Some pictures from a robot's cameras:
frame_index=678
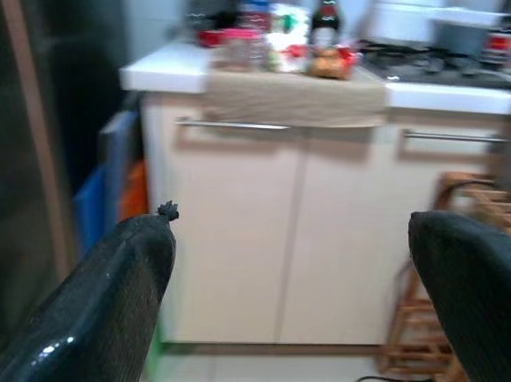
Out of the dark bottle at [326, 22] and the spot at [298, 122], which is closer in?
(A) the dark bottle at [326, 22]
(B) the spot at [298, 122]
B
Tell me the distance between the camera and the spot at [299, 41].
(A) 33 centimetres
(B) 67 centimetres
B
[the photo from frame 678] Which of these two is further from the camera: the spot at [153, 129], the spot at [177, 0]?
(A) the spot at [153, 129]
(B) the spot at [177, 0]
B
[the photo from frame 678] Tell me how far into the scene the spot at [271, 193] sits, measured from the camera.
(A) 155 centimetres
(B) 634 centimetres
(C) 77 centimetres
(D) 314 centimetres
C
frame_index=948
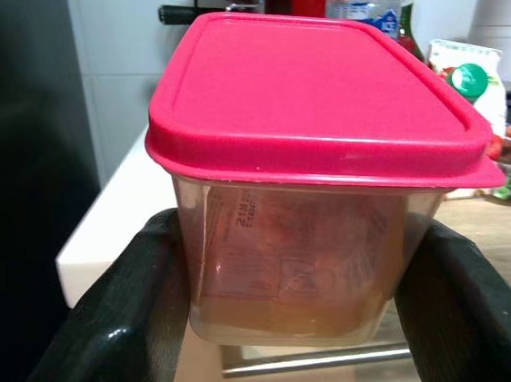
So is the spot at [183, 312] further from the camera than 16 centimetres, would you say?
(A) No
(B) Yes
A
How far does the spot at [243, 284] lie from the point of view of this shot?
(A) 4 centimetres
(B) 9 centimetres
B
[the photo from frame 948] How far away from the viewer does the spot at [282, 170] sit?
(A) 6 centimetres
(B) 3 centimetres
A
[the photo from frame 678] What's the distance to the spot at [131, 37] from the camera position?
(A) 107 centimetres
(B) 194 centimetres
A
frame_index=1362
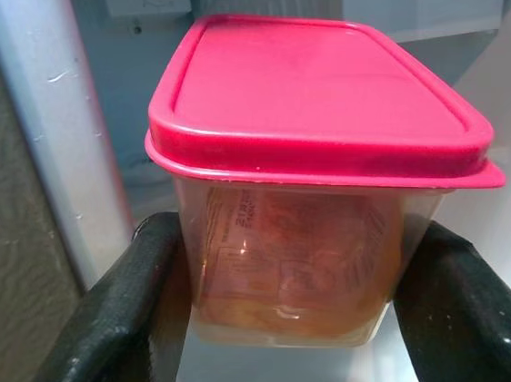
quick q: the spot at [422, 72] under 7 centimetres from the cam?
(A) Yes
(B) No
B
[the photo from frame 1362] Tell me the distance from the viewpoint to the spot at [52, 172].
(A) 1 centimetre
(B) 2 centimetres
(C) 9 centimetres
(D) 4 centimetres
C
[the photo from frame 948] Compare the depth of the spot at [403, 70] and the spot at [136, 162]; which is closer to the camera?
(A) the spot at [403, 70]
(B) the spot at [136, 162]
A
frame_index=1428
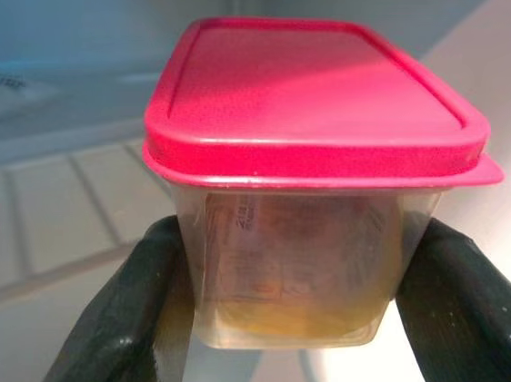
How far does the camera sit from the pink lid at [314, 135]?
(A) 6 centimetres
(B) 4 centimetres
A
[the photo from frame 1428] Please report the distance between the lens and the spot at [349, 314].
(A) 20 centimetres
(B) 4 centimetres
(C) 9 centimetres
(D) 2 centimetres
C
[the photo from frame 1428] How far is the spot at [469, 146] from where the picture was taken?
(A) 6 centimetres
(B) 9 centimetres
A
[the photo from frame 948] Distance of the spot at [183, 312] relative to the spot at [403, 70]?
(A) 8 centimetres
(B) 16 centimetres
A
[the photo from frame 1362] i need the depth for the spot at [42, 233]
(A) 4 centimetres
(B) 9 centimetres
B
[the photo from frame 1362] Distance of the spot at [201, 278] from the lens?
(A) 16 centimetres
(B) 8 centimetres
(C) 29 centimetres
B
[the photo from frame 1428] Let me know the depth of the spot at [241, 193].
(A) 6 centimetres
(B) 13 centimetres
A
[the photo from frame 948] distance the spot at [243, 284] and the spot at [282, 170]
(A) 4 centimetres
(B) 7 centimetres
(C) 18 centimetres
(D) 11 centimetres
A
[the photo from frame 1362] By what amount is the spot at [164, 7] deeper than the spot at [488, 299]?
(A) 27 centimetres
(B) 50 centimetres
A
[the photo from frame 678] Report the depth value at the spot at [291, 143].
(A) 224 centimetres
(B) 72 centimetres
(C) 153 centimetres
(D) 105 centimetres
B
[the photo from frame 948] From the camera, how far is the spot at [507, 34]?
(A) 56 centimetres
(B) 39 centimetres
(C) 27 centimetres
A
